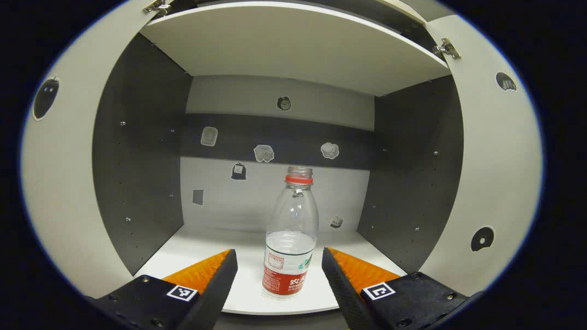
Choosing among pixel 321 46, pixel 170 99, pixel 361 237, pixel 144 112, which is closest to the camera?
pixel 144 112

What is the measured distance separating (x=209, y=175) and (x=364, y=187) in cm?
39.7

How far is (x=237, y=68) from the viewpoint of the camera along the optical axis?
12.85 inches

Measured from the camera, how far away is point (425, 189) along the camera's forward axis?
0.806 ft

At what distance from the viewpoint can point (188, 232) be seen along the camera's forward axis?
339mm

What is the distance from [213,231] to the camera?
0.376 metres

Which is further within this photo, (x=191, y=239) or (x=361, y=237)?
(x=361, y=237)

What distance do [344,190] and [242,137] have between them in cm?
29.1

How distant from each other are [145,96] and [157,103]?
0.140 ft

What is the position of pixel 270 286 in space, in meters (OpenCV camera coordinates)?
(-0.025, 0.175, 0.169)

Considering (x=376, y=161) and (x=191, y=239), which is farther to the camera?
(x=376, y=161)

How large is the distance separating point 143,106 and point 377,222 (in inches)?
21.47

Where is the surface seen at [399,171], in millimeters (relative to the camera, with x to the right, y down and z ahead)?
(229, 14, 329)

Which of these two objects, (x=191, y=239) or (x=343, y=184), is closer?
(x=191, y=239)

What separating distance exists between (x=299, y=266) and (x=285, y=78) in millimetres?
428

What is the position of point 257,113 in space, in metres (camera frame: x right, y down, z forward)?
(-0.083, -0.137, 0.383)

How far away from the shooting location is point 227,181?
15.07 inches

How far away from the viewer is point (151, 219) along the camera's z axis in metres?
0.222

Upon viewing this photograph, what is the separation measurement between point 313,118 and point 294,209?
300 millimetres

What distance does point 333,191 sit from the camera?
0.429 m

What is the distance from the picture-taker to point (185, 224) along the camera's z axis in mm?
373

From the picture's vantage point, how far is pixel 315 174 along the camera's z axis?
41.4 centimetres

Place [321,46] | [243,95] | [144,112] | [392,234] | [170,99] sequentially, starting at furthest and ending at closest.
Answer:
[243,95] > [392,234] > [170,99] > [321,46] > [144,112]
